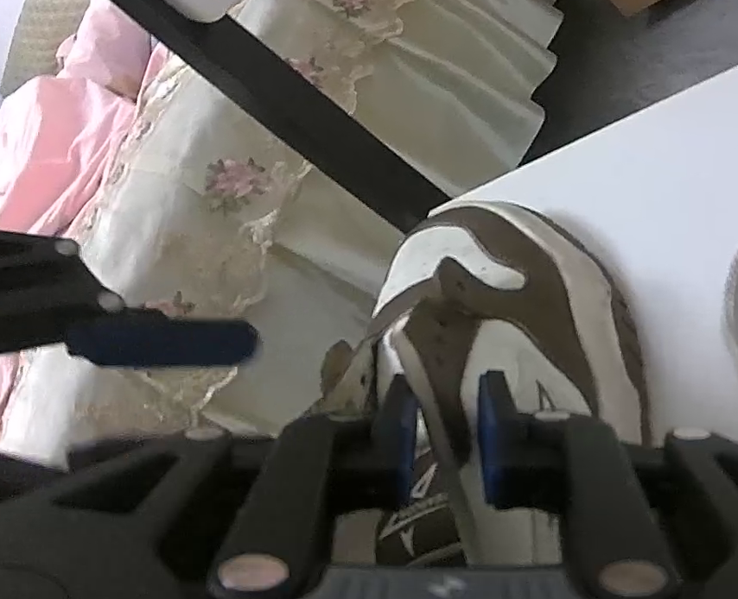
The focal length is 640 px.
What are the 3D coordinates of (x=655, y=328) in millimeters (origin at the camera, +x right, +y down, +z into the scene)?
(110, 13, 232)

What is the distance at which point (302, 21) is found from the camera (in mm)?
676

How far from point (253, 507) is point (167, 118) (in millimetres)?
591

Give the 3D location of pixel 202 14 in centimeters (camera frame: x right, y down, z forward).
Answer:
(-10.0, -16.2, 34.0)

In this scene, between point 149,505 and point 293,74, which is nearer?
point 149,505

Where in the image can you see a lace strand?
[430,406]

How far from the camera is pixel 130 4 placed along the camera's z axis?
34.0 cm

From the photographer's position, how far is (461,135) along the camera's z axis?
2.475 feet

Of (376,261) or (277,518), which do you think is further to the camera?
(376,261)

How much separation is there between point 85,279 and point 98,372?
302 millimetres

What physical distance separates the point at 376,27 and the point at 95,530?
0.752 m

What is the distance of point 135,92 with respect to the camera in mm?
1079

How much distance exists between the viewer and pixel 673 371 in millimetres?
217

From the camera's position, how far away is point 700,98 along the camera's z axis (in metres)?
0.263

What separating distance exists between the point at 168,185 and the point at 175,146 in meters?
0.045

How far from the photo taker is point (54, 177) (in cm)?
81.0

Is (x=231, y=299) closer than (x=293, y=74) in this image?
No

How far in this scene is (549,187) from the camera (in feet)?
1.079
